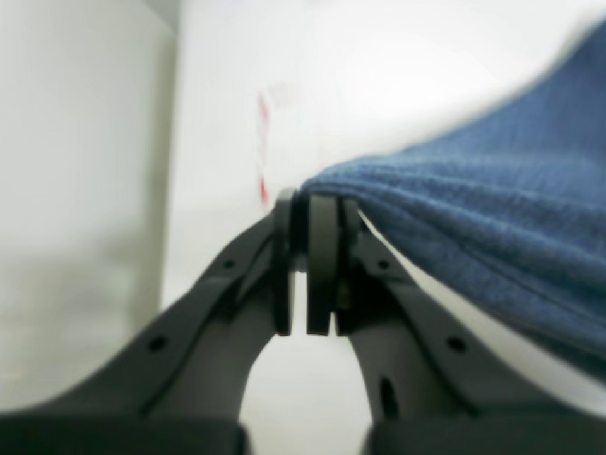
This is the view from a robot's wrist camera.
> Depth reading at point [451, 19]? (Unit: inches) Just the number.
14.5
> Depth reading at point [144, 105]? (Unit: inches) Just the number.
22.0
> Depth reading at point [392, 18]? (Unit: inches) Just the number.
16.1
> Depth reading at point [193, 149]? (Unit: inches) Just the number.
20.5
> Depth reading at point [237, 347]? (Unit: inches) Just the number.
3.2
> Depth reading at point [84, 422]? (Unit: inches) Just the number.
1.6
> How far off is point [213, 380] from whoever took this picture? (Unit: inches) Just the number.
2.8
